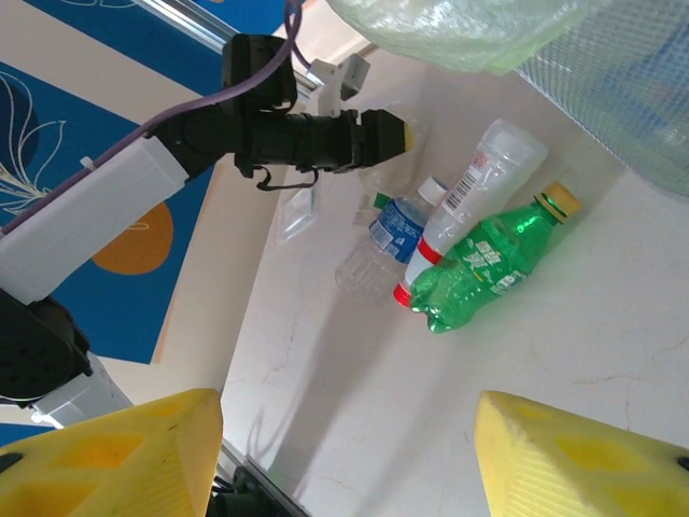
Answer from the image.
<question>Is the green bottle more than 100 mm wide? Return a boolean.</question>
<answer>false</answer>
<question>Hey, the place where the green bottle @ column 503, row 248 is: how would the red cap @ column 403, row 296 have to move to get there, in the camera's left/right, up/down and forward/back?</question>
<answer>65 mm right, 48 mm up, 104 mm back</answer>
